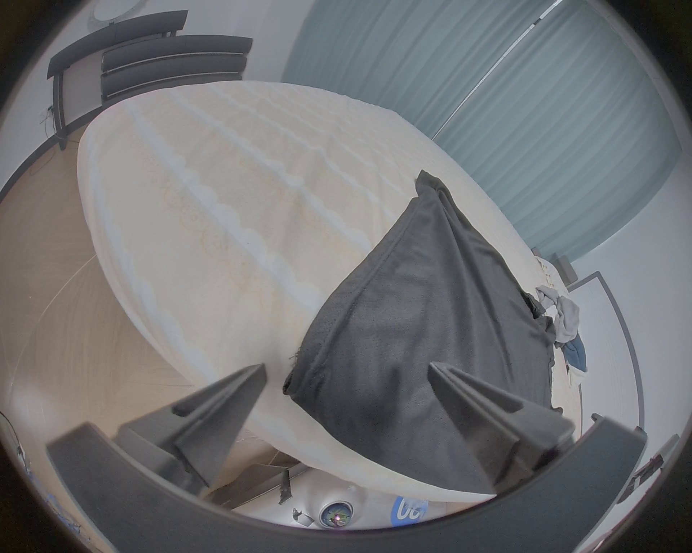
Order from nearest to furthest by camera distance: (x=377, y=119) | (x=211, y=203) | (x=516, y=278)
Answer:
1. (x=211, y=203)
2. (x=516, y=278)
3. (x=377, y=119)

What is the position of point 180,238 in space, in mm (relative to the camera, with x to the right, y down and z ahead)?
(-107, -25, 96)

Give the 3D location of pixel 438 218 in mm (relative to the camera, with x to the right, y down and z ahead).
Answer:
(141, -88, 258)

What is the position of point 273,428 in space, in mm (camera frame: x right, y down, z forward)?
(-38, 81, 79)

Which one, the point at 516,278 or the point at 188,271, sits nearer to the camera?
the point at 188,271

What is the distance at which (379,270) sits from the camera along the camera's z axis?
0.154 metres

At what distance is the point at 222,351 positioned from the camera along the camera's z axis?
0.279 feet

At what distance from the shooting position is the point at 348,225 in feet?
0.563

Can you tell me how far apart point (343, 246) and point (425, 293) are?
0.086 metres

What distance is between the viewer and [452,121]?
3.304 ft

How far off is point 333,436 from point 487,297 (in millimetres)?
260

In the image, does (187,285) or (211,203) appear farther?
(211,203)

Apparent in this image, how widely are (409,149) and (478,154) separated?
1136 mm

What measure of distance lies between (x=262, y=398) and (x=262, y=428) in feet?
0.056

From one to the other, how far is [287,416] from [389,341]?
0.263 ft

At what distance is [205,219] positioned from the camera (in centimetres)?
10.9

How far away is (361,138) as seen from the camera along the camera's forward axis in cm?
32.3

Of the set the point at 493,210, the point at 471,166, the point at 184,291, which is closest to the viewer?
the point at 184,291

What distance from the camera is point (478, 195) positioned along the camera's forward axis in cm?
70.2

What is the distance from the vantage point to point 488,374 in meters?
0.161

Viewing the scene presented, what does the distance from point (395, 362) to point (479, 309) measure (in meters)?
0.158

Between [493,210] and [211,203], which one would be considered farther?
[493,210]

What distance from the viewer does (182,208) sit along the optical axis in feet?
0.339
